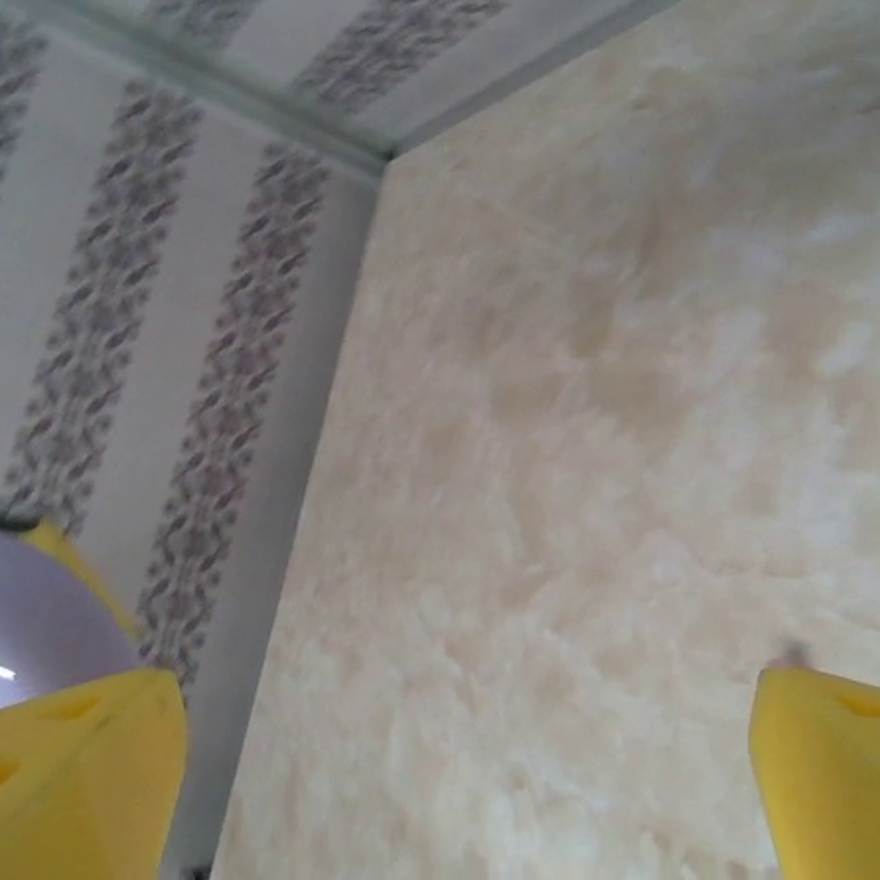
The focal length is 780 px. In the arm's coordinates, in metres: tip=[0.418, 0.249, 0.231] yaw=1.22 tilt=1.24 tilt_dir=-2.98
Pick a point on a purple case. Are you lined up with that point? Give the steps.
Purple case: at (0, 620)
Where the gripper would land if lowered straight down: right of the picture
Offset right in the picture ≈ -0.059 m
Offset up in the picture ≈ 0.016 m
Picture right, in the arm's axes = (cos(yaw), sin(yaw)) = (cos(1.22), sin(1.22)) = (0.344, 0.939)
Picture up, in the arm's axes = (-sin(yaw), cos(yaw)) = (-0.939, 0.344)
Move = offset right · picture right + offset up · picture up = -0.059 · (0.344, 0.939) + 0.016 · (-0.939, 0.344) = (-0.035, -0.050) m
Goal = tip + move = (0.418, 0.249) + (-0.035, -0.050) = (0.383, 0.199) m
Distance to move = √((-0.035)² + (-0.050)²) = 0.061 m
Lined up (within 0.02 m)? 0.061 ≥ 0.02, so no
